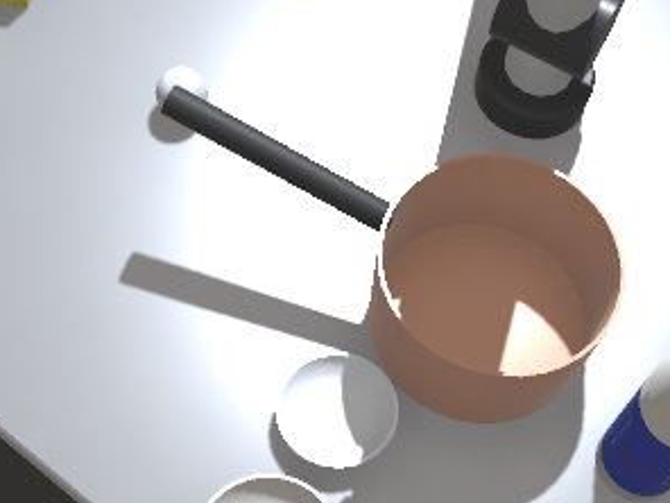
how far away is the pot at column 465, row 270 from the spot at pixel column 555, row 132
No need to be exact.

~15 cm

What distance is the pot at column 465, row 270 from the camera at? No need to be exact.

~92 cm

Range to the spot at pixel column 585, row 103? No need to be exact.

~97 cm

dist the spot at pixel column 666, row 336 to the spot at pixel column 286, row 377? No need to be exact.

~29 cm

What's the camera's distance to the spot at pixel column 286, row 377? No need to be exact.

~86 cm

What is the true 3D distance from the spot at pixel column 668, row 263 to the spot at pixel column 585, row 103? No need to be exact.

~14 cm

